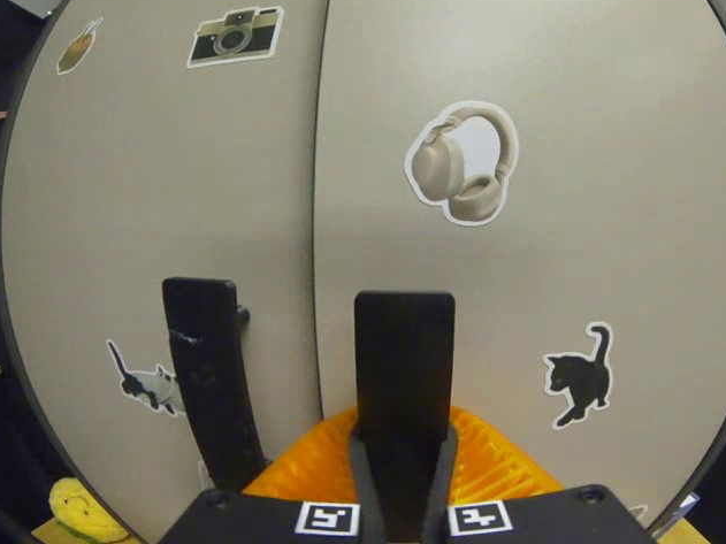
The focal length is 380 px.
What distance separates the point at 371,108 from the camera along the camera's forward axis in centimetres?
12.4

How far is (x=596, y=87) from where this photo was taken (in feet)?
0.357

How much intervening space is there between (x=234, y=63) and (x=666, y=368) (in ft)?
0.823

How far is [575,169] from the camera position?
116 millimetres

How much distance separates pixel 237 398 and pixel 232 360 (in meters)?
0.016

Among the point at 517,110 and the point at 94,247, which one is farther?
the point at 94,247

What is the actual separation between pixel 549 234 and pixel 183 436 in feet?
0.672

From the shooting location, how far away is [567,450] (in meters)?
0.131

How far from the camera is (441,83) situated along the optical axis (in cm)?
11.9

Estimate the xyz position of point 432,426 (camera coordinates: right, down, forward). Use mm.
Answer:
(20, 54, 102)

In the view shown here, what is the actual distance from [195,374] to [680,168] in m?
0.211

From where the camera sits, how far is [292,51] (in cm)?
12.8

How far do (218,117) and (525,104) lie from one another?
0.126m

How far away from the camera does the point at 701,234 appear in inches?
4.30

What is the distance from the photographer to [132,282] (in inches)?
5.99

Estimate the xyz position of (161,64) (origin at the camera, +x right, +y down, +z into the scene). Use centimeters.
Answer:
(-10.6, -11.3, 13.7)

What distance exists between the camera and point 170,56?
13.6cm

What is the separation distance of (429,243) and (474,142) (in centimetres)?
4.5

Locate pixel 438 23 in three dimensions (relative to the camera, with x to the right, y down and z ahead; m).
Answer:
(0.028, -0.114, 0.115)

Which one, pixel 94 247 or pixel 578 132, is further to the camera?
pixel 94 247
